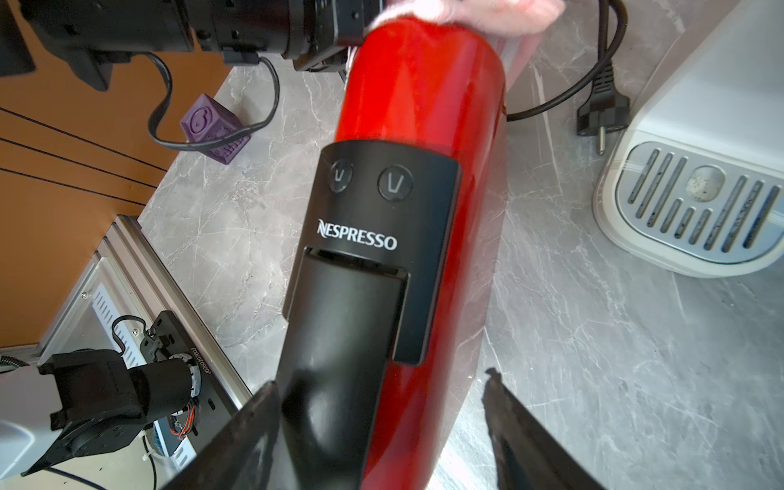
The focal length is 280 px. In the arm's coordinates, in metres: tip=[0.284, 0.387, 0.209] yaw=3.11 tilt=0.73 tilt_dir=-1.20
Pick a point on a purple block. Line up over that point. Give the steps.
Purple block: at (208, 121)
Where the gripper would land: (384, 396)
Offset right in the image ≈ -0.299 m
Offset up in the image ≈ 0.245 m
Image right, in the arm's axes = (cos(yaw), sin(yaw)) = (cos(3.11), sin(3.11)) = (-1.000, 0.032)
Image up, in the arm's axes = (-sin(yaw), cos(yaw)) = (-0.032, -1.000)
Move = offset right · image right + offset up · image up = -0.299 · (-1.000, 0.032) + 0.245 · (-0.032, -1.000) = (0.291, -0.255) m
New position = tip + move = (0.284, 0.387) + (0.291, -0.255) = (0.575, 0.132) m
Distance to move = √(0.291² + (-0.255)²) = 0.387 m
Lined up already (within 0.02 m)? 0.387 ≥ 0.02, so no
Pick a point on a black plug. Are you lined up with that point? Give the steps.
Black plug: at (602, 114)
Where the gripper would land: (384, 396)
Offset right in the image ≈ 0.138 m
Offset up in the image ≈ 0.176 m
Image right, in the arm's axes = (cos(yaw), sin(yaw)) = (cos(3.11), sin(3.11)) = (-1.000, 0.032)
Image up, in the arm's axes = (-sin(yaw), cos(yaw)) = (-0.032, -1.000)
Move = offset right · image right + offset up · image up = 0.138 · (-1.000, 0.032) + 0.176 · (-0.032, -1.000) = (-0.144, -0.172) m
New position = tip + move = (0.284, 0.387) + (-0.144, -0.172) = (0.140, 0.215) m
Distance to move = √((-0.144)² + (-0.172)²) = 0.224 m
Lined up (within 0.02 m)? 0.224 ≥ 0.02, so no
